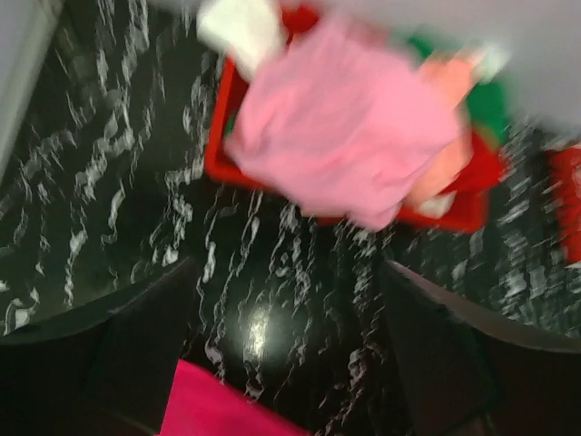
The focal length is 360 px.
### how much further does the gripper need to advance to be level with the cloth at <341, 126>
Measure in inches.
About 13.9 inches

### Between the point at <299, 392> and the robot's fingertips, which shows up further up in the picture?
The robot's fingertips

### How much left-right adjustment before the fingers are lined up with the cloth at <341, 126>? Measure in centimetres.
7.2 centimetres right

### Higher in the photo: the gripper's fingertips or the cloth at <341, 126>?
The cloth at <341, 126>

